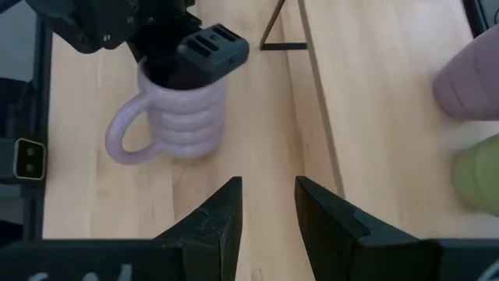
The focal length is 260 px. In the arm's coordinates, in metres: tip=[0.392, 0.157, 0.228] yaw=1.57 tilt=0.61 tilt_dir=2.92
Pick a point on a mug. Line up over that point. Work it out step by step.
Mug: at (184, 117)
Going straight down, the gripper lands at: (227, 198)
Error right in the picture ≈ -0.051 m
Error up in the picture ≈ 0.071 m
Picture right, in the arm's axes = (cos(yaw), sin(yaw)) = (cos(1.57), sin(1.57)) = (0.001, 1.000)
Picture up, in the arm's axes = (-sin(yaw), cos(yaw)) = (-1.000, 0.001)
Move = error right × picture right + error up × picture up = -0.051 × (0.001, 1.000) + 0.071 × (-1.000, 0.001) = (-0.071, -0.051) m
Goal = tip + move = (0.392, 0.157) + (-0.071, -0.051) = (0.321, 0.106) m
Length of the move = √((-0.071)² + (-0.051)²) = 0.087 m
Already lined up (within 0.02 m)? 0.087 ≥ 0.02, so no
